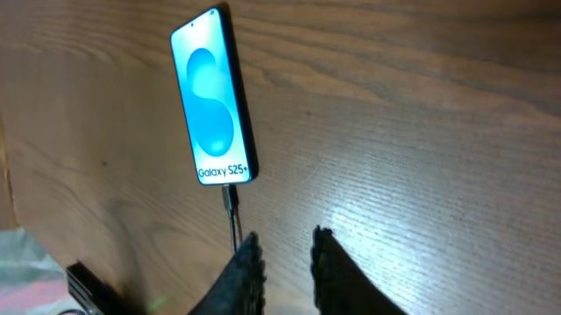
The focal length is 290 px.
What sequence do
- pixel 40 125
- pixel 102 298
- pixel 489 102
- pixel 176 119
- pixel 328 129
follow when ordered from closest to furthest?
pixel 489 102
pixel 328 129
pixel 176 119
pixel 102 298
pixel 40 125

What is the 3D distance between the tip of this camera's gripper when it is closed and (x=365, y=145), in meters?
0.129

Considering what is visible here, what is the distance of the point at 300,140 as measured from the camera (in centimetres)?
22.9

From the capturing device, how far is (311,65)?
0.698ft

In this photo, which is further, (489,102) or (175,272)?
(175,272)

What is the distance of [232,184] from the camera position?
0.272m

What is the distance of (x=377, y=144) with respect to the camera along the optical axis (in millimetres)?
196

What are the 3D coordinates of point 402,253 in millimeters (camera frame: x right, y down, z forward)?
(87, 68, 198)

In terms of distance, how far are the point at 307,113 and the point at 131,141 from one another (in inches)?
10.19

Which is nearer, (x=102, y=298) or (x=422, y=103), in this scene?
(x=422, y=103)

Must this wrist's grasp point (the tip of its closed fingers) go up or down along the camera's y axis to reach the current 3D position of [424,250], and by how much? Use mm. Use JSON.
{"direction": "down", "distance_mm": 28}

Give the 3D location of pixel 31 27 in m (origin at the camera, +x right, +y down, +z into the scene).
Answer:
(-0.424, -0.222, 0.485)

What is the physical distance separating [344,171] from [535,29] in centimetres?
13.1

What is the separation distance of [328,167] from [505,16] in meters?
0.136

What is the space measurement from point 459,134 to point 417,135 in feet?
0.075

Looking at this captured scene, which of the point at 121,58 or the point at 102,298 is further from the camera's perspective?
the point at 102,298

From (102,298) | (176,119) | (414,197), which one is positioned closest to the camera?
(414,197)

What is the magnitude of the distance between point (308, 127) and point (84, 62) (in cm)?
36.7

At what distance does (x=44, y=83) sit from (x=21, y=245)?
54.7 cm

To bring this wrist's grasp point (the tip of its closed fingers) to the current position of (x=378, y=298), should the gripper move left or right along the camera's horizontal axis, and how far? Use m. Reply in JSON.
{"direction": "right", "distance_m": 0.021}

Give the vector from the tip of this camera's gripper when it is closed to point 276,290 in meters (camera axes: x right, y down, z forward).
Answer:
(-0.001, 0.093, 0.174)

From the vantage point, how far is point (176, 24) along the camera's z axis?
286 millimetres

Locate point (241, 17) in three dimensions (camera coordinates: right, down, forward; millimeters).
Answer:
(-31, -118, 241)

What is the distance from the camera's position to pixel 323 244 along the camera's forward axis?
3.32 inches

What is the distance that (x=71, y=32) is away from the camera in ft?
1.345

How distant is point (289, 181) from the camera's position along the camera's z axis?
0.241 m

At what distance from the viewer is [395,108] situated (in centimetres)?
18.5
